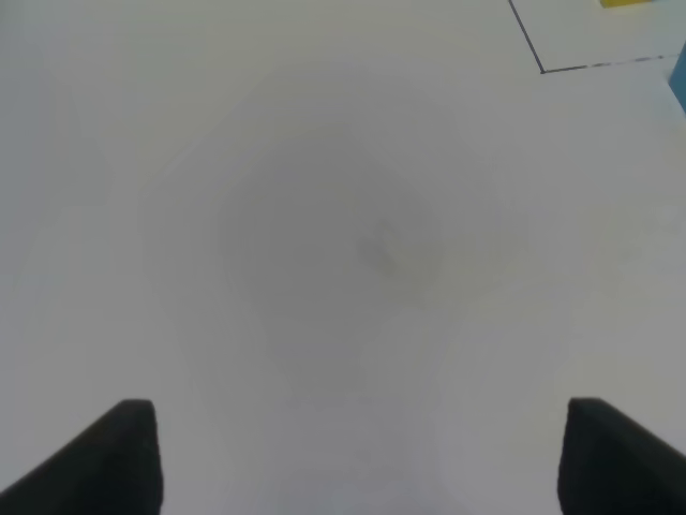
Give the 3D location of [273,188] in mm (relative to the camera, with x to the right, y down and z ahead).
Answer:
(-48, -46, 458)

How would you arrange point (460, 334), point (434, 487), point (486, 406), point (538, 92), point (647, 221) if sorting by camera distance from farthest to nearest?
point (538, 92) > point (647, 221) > point (460, 334) > point (486, 406) > point (434, 487)

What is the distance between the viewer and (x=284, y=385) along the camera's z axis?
374 mm

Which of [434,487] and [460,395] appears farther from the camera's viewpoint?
[460,395]

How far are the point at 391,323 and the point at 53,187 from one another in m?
0.266

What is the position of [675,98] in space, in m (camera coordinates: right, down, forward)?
(0.245, -0.114, 0.482)

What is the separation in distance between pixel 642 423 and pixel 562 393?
4.2 cm

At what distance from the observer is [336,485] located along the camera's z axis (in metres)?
0.341

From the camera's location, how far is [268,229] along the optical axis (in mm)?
439

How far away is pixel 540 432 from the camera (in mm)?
349

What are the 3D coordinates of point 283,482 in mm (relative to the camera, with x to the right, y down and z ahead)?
(-31, 120, 344)

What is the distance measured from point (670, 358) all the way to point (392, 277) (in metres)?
0.163

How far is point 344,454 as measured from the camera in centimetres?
35.0

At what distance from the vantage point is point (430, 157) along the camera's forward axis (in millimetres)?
465

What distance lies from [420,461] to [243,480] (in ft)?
0.307

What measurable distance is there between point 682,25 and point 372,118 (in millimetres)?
265

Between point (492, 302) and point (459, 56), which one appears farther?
point (459, 56)

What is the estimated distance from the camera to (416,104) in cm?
49.6

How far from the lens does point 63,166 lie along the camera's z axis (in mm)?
482

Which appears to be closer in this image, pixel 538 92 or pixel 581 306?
pixel 581 306

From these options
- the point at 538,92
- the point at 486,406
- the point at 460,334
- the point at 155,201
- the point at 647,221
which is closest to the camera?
the point at 486,406

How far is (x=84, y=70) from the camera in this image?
54.3 cm

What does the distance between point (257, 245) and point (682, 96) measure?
0.324 metres
